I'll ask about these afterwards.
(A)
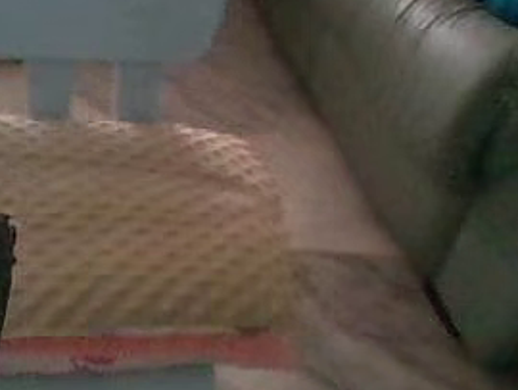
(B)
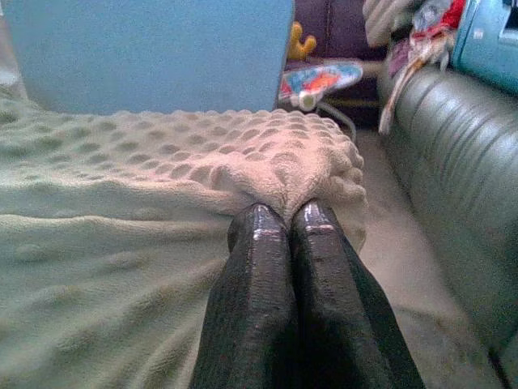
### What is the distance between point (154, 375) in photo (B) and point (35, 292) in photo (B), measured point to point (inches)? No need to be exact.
approximately 2in

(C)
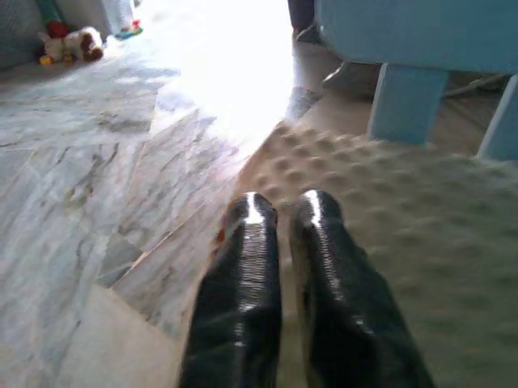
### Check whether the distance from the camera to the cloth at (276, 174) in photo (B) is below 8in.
yes

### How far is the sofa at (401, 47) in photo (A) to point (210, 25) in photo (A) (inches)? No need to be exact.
approximately 18in

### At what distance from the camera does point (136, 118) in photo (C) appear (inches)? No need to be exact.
approximately 43in

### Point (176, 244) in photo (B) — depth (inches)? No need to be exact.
approximately 4in

